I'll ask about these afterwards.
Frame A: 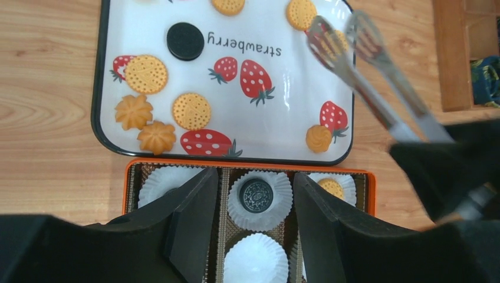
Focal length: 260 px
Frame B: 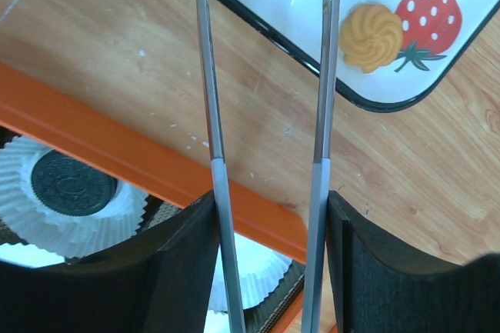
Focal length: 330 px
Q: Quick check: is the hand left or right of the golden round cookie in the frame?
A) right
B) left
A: B
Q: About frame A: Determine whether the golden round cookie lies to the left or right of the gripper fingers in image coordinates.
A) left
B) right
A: A
